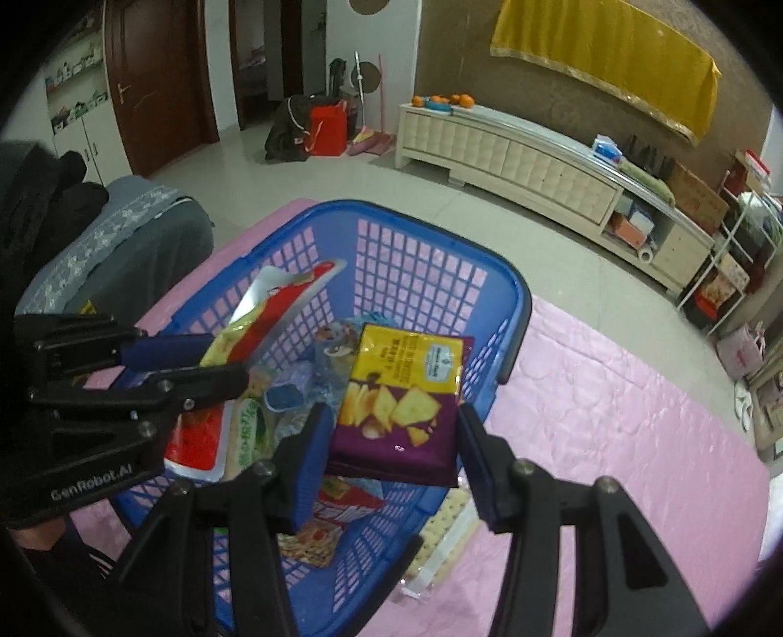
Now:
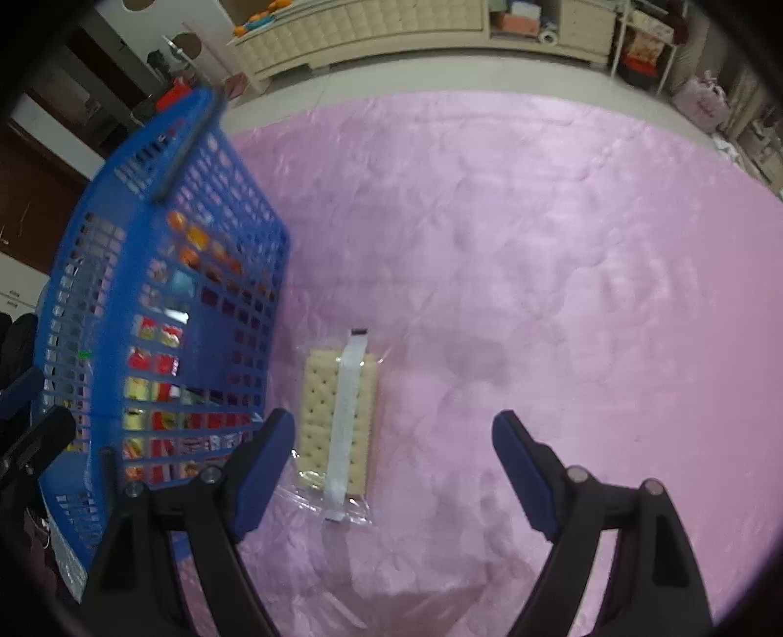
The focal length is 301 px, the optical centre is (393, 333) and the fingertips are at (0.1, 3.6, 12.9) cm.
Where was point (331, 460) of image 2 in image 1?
[432, 558]
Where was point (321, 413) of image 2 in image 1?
[437, 526]
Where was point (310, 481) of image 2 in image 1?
[411, 570]
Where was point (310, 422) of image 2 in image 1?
[428, 529]
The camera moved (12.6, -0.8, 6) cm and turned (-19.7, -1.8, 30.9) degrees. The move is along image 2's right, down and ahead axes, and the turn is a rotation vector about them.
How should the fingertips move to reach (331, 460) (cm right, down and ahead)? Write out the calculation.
Same point in image 1: (432, 558)
Lens distortion: too large to triangulate
Depth by eye ≈ 14.7 cm
Right of the camera ≈ -3.3 cm
Down from the camera ≈ 6.7 cm
Offset = (right, down, depth) - fingertips = (-3.3, 6.7, 14.7) - (0.1, 3.6, 12.9) = (-3.4, 3.1, 1.8) cm
Would closing now pinch that exact spot? no
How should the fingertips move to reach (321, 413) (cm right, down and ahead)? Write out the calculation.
Same point in image 1: (437, 526)
Lens distortion: too large to triangulate
Depth by eye ≈ 14.8 cm
Right of the camera ≈ -3.7 cm
Down from the camera ≈ 4.1 cm
Offset = (right, down, depth) - fingertips = (-3.7, 4.1, 14.8) - (0.1, 3.6, 12.9) = (-3.8, 0.5, 1.9) cm
Would closing now pinch that exact spot? no
